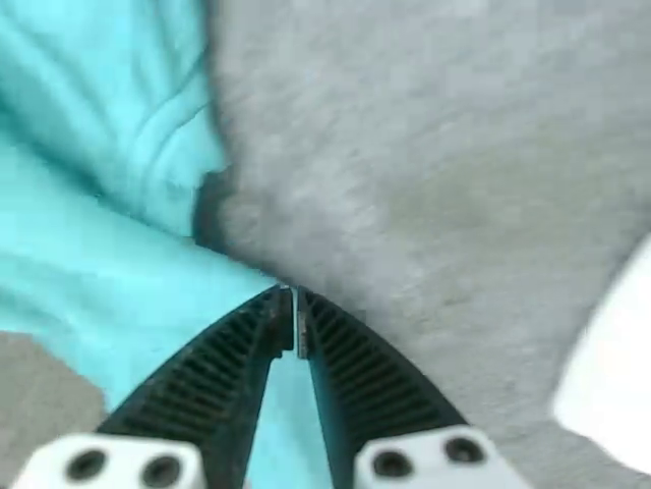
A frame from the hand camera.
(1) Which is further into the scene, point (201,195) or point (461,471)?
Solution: Comparing point (201,195) with point (461,471), the object at greater depth is point (201,195).
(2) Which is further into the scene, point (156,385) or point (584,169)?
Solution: Comparing point (156,385) with point (584,169), the object at greater depth is point (584,169).
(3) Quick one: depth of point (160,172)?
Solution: Point (160,172) is at a depth of 143 mm.
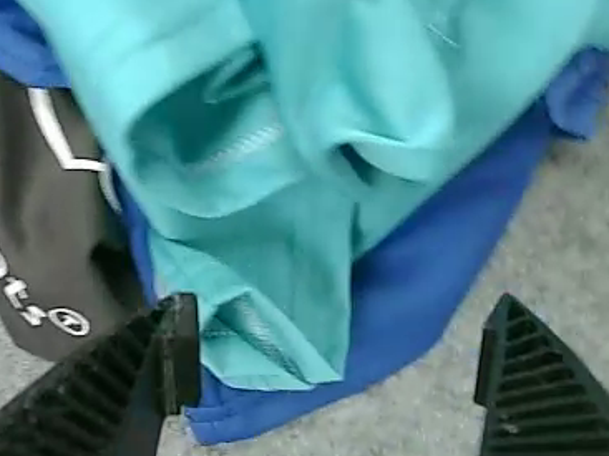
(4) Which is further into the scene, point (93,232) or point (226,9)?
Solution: Comparing point (93,232) with point (226,9), the object at greater depth is point (93,232).
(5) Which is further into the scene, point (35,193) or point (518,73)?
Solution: Comparing point (35,193) with point (518,73), the object at greater depth is point (35,193).
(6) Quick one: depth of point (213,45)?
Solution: Point (213,45) is at a depth of 160 mm.
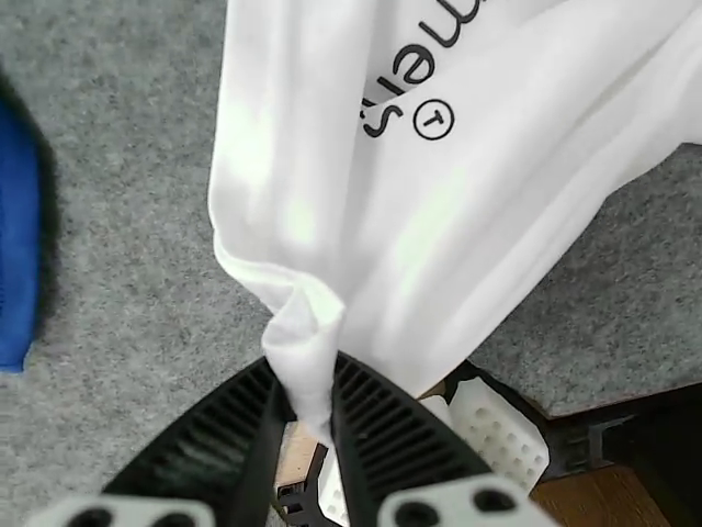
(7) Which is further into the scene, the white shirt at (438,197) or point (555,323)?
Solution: Comparing the white shirt at (438,197) with point (555,323), the object at greater depth is point (555,323).
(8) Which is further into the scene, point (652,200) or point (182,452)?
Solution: Comparing point (652,200) with point (182,452), the object at greater depth is point (652,200).
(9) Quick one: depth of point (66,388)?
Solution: Point (66,388) is at a depth of 218 mm.
